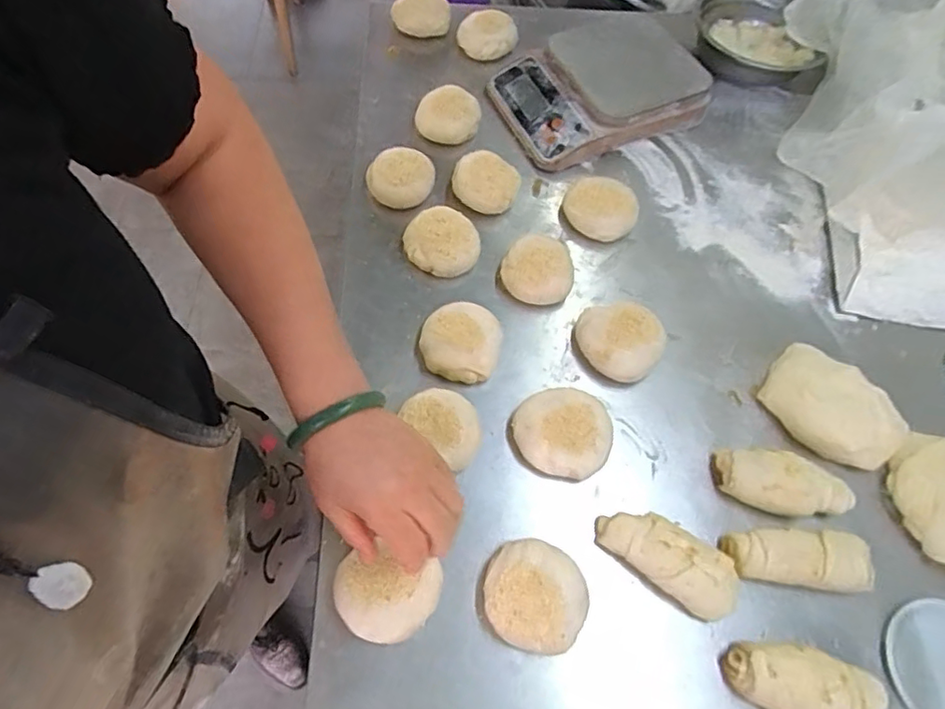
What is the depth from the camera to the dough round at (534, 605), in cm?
44.2
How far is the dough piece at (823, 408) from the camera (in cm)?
50.8
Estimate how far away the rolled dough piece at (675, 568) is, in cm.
45.3
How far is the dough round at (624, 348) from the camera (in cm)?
54.2
